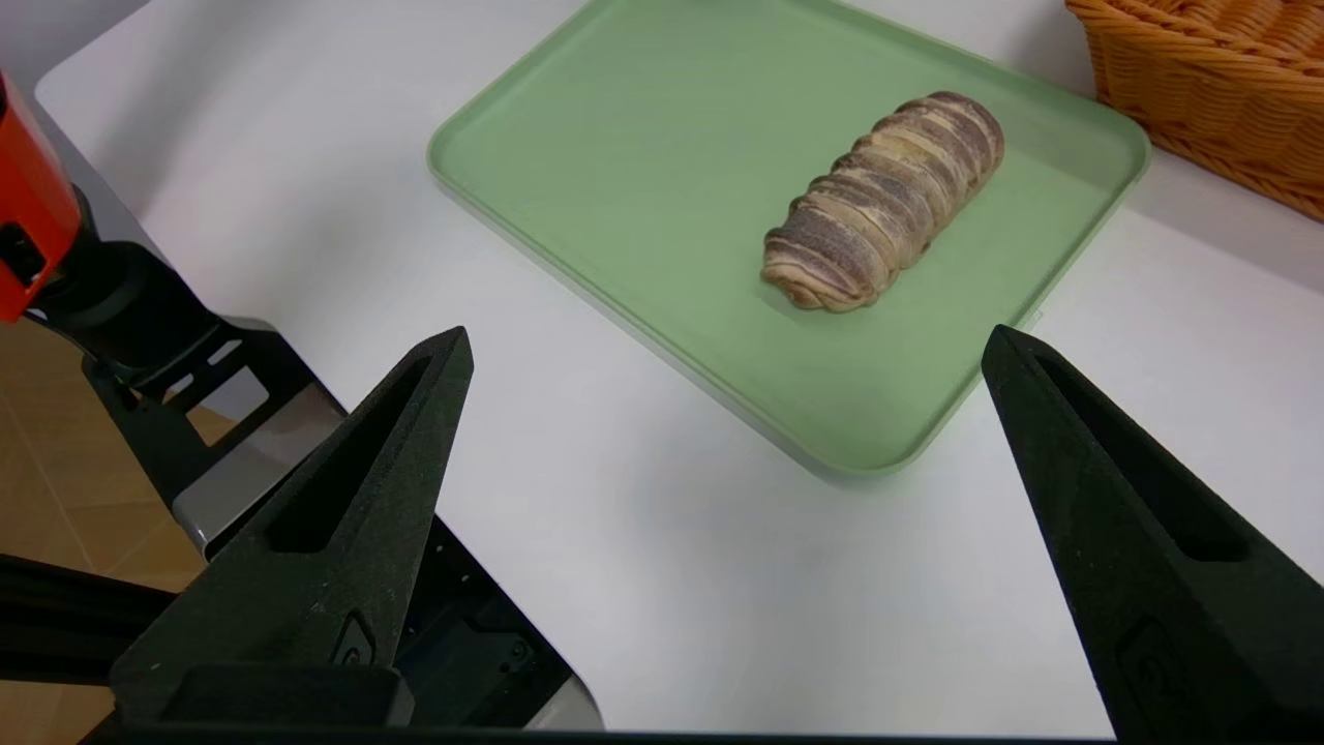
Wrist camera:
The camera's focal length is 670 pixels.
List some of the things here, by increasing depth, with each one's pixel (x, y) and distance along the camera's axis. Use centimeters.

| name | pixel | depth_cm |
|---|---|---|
| brown wicker basket | [1234, 89] | 30.0 |
| striped bread loaf | [842, 243] | 32.9 |
| green tray | [645, 150] | 43.5 |

